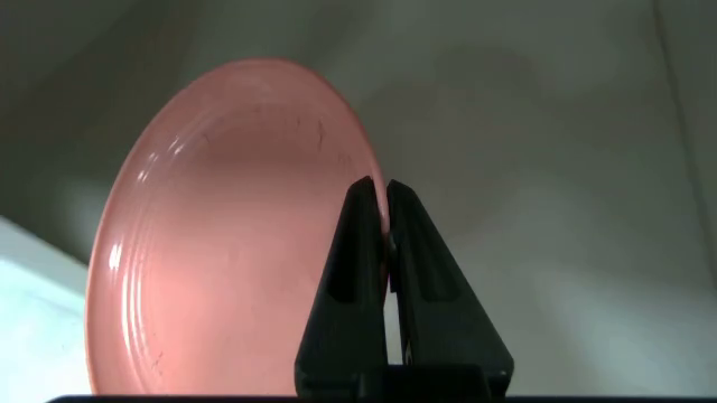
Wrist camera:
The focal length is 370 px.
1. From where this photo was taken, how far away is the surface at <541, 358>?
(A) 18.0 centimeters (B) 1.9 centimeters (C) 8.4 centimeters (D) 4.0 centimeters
A
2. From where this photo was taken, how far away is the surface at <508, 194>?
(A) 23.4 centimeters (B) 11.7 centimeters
A
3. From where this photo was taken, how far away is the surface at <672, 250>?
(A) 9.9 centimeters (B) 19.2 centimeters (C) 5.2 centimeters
B
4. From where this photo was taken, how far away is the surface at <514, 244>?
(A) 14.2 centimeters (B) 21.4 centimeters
B
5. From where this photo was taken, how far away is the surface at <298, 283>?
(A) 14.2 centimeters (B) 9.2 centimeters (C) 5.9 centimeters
A
